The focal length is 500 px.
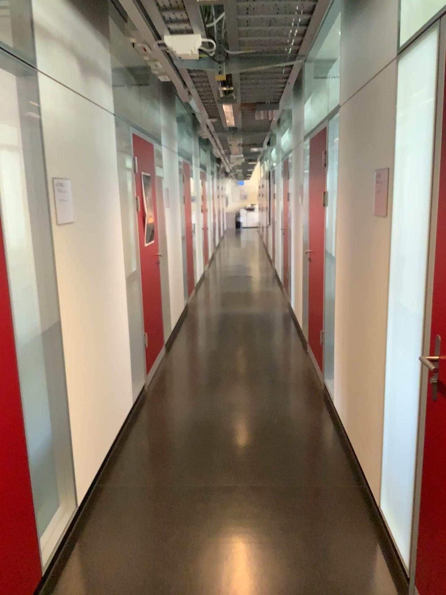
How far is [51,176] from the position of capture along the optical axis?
87.7 inches

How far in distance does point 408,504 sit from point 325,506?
67 cm

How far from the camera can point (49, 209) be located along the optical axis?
7.30 ft

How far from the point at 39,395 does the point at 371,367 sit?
5.26 feet

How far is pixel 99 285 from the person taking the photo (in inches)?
116

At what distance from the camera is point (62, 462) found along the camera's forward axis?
2398 mm

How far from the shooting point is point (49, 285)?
224 centimetres

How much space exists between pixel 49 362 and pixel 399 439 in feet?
5.18

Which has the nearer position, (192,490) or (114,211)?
(192,490)

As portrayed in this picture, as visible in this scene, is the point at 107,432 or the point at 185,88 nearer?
the point at 107,432

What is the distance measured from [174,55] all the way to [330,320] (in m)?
2.11

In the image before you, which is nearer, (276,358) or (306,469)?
(306,469)

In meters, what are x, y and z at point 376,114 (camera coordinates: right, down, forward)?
(0.72, -0.83, 2.34)

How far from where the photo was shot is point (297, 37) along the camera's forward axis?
2270 mm

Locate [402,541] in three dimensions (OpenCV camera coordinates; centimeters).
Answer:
(76, 106, 211)

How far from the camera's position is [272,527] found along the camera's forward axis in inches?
95.6

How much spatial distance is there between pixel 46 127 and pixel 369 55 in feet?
5.15

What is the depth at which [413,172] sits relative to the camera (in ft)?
6.09

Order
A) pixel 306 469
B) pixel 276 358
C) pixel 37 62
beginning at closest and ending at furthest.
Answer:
pixel 37 62 < pixel 306 469 < pixel 276 358

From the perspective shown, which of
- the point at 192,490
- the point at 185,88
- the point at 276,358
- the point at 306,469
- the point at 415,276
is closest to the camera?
the point at 415,276

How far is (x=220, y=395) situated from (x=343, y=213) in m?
1.79

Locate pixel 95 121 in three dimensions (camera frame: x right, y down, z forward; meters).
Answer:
(-0.74, -0.99, 2.92)

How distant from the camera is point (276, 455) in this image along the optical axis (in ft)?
10.2
